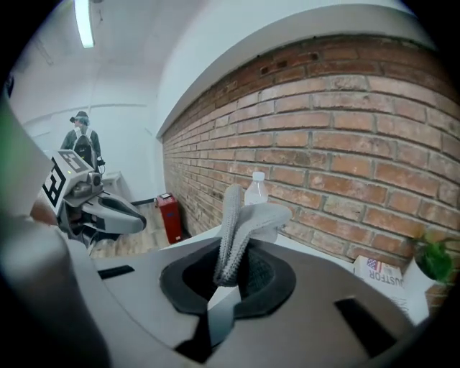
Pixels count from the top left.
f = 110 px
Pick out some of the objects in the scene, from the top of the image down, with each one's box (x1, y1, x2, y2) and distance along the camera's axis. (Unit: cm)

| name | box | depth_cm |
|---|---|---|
| clear plastic bottle | [244, 172, 268, 206] | 28.0 |
| red box | [157, 193, 183, 244] | 106.7 |

